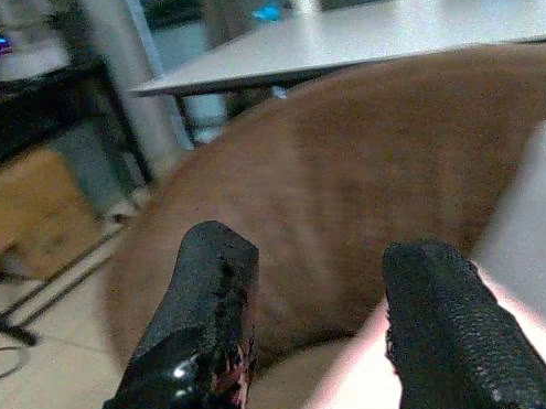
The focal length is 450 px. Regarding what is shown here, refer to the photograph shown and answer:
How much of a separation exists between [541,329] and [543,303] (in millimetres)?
19

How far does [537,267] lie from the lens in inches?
13.20

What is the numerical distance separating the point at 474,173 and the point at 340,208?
0.162 m

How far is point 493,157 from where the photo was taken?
18.22 inches

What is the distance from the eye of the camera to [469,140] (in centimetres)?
48.0

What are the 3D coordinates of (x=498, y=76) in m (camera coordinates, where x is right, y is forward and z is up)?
(0.247, 0.480, 0.140)

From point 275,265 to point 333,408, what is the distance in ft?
1.009

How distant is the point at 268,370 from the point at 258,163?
0.281m

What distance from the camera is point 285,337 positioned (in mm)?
611

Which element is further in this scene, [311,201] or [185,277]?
[311,201]

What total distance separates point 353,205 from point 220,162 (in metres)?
0.181

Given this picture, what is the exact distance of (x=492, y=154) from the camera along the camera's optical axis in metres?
0.464

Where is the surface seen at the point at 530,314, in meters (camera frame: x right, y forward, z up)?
(0.193, 0.327, -0.083)

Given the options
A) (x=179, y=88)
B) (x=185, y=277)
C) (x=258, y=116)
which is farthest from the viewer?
(x=179, y=88)

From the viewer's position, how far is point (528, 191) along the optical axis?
0.373 meters

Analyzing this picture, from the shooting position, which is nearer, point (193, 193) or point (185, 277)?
point (185, 277)

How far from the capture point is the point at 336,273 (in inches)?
22.67

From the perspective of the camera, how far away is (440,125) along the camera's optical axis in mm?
501

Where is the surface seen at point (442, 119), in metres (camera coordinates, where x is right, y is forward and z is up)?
(0.193, 0.500, 0.096)

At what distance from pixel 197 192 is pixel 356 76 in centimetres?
25.6

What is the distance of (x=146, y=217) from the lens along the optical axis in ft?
1.883

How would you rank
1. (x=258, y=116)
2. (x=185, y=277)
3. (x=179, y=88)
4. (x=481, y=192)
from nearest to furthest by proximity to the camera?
(x=185, y=277) < (x=481, y=192) < (x=258, y=116) < (x=179, y=88)

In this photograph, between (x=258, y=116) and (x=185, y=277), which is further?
(x=258, y=116)
